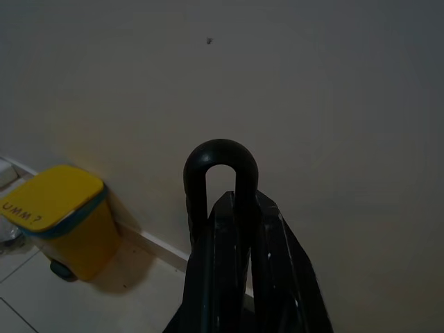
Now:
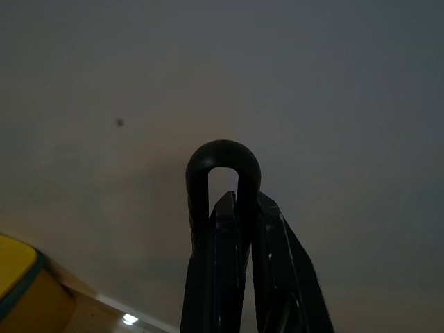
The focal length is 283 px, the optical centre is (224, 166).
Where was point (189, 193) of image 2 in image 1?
on the gripper
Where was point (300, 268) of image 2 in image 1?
on the gripper
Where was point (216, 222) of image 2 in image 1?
on the gripper
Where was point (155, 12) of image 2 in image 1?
out of view
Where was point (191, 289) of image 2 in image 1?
on the gripper
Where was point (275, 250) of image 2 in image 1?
on the gripper
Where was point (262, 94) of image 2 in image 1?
out of view
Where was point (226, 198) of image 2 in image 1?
on the gripper
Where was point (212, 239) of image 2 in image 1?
on the gripper
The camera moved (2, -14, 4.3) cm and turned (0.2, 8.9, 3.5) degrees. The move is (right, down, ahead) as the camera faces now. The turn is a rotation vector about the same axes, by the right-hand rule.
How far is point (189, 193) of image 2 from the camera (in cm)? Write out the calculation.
Same point in image 1: it moves with the camera, so can't triangulate
Depth by eye ≈ 9.1 cm
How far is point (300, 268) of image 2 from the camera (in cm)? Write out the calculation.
Same point in image 1: it moves with the camera, so can't triangulate
Depth by eye ≈ 7.0 cm
